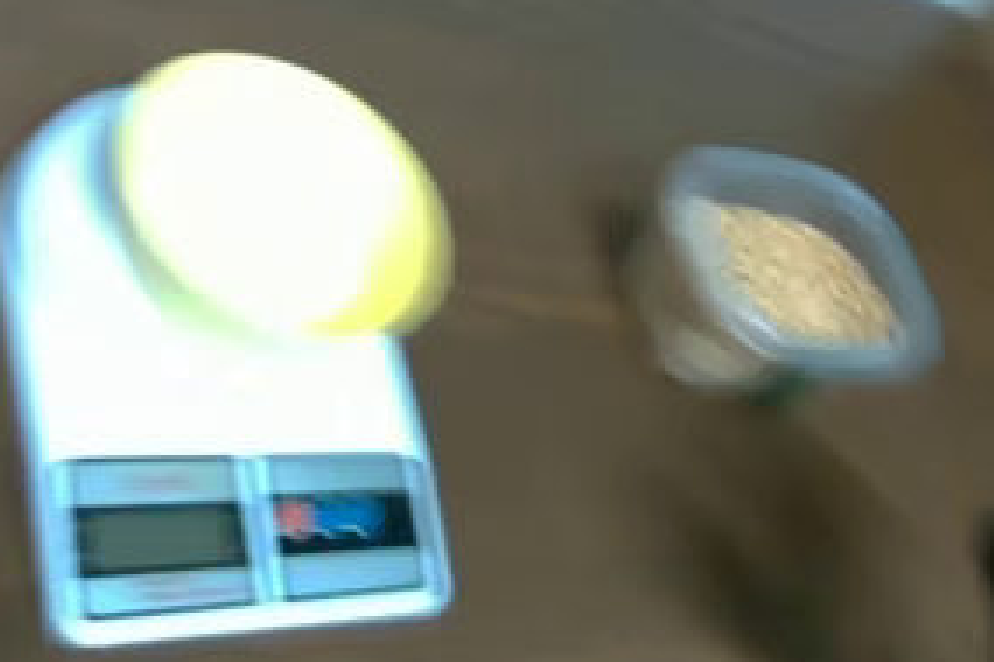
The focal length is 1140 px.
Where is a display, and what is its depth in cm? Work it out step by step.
Pixel: (180, 534)
Edge pixels: (78, 544), (238, 533)
Size in the image = √((238 − 78)² + (544 − 533)²) = 160 px
Actual size ≈ 5.6 cm
Depth = focal length × actual size ÷ size in the image = 1140 × 5.6 ÷ 160 = 39.9 cm
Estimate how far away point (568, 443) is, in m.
0.53
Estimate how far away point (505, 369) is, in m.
0.53
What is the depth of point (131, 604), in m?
0.38
